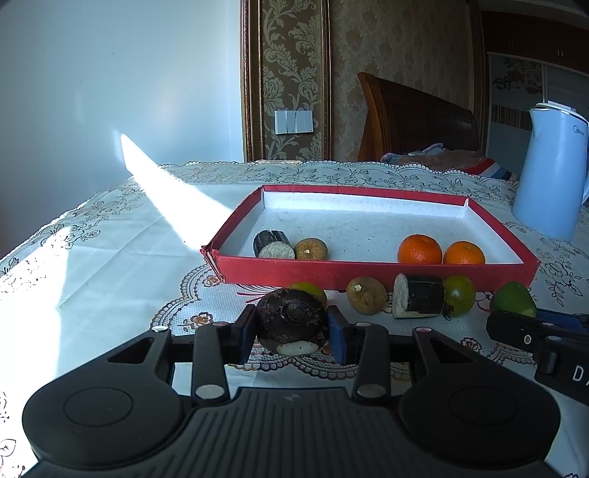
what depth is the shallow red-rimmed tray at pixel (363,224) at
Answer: 33.6 centimeters
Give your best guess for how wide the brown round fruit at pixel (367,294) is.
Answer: 2.8 centimeters
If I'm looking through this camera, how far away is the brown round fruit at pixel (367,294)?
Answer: 18.9 centimeters
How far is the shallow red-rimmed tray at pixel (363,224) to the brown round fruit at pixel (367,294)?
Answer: 16.2 centimeters
